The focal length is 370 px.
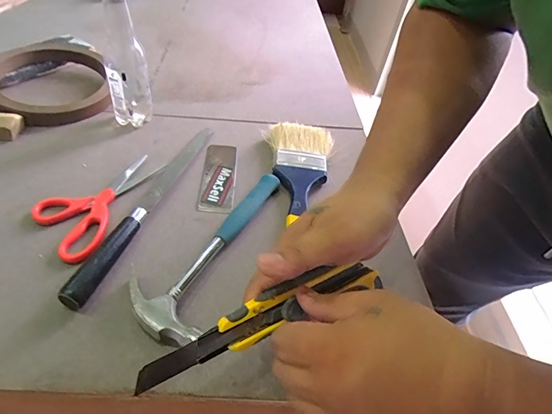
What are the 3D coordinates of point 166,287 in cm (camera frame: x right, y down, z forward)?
(-11.0, 8.1, 35.9)

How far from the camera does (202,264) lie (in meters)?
0.36

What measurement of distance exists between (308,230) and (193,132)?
1.101ft

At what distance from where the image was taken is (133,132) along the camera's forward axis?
524mm

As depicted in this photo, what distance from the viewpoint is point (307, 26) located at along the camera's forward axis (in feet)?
2.82

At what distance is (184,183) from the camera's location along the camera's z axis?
0.46 meters

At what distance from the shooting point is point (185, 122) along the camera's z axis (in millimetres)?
559

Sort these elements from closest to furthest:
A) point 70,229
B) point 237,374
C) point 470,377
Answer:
point 470,377
point 237,374
point 70,229

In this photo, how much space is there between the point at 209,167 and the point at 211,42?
410mm

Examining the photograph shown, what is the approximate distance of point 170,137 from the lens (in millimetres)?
524

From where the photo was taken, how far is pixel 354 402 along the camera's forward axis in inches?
8.05

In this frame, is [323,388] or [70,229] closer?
[323,388]

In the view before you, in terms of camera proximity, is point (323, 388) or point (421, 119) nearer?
point (323, 388)

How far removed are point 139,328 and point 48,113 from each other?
36.1cm

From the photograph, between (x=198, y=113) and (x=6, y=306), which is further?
(x=198, y=113)

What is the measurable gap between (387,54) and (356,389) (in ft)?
6.04

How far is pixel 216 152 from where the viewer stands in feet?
1.69

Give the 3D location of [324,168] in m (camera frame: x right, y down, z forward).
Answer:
(0.065, -0.053, 0.509)

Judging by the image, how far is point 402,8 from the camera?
1.61 meters

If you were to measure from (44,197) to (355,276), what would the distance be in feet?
1.19

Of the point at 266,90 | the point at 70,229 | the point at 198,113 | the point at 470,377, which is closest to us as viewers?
the point at 470,377

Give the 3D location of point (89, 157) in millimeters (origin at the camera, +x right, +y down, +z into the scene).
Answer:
(-254, -68, 478)

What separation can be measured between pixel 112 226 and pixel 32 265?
8.7 centimetres
